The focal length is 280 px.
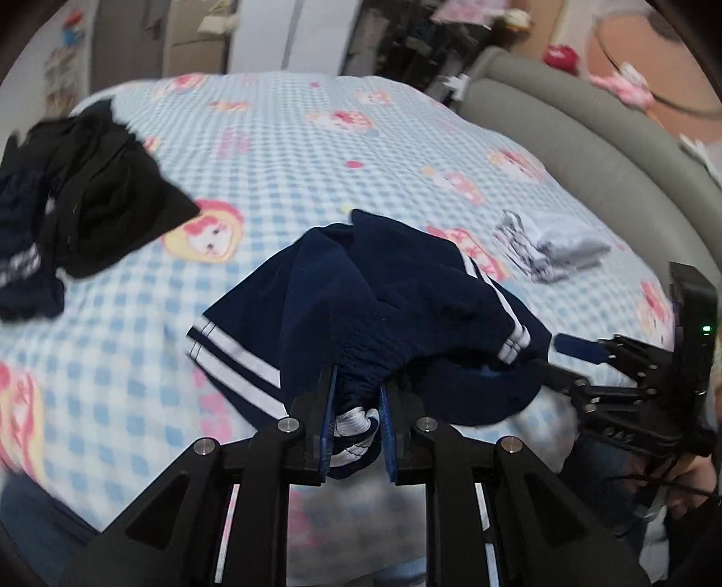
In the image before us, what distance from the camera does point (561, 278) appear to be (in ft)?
1.257

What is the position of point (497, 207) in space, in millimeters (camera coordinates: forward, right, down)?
(515, 296, -190)

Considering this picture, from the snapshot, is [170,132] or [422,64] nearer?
[170,132]

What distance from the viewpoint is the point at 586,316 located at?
12.67 inches

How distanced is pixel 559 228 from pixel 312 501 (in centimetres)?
50.6

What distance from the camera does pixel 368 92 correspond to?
859mm

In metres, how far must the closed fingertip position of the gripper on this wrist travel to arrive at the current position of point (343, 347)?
0.018

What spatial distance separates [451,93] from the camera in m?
1.233

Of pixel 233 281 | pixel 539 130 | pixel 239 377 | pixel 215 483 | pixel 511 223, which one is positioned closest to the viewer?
pixel 215 483

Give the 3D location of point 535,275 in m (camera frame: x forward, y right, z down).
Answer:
(0.388, 0.292, -0.036)

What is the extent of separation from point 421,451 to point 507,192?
666mm

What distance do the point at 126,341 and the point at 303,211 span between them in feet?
0.907

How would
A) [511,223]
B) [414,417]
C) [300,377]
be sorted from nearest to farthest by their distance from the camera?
1. [414,417]
2. [300,377]
3. [511,223]

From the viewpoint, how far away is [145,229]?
263 mm

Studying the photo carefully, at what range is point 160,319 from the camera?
21.6 centimetres

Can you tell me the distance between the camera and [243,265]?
0.283 m

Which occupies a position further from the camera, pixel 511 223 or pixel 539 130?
pixel 539 130

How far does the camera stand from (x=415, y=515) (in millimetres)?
164

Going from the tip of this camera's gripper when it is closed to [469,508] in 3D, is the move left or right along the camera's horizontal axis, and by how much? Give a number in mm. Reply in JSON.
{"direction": "right", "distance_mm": 26}

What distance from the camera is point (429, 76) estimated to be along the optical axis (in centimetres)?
156.5

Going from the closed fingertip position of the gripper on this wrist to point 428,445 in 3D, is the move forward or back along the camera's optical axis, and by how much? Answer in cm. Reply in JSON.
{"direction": "back", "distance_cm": 6.1}

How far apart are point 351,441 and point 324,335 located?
0.166 feet

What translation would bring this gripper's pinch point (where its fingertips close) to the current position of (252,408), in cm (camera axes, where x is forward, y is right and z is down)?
(5.6, -7.7, 4.8)

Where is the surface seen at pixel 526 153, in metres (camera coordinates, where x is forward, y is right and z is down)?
(0.726, 0.576, -0.490)

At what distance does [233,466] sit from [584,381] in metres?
0.262

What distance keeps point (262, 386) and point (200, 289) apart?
0.129 m

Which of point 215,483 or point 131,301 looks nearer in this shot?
point 215,483
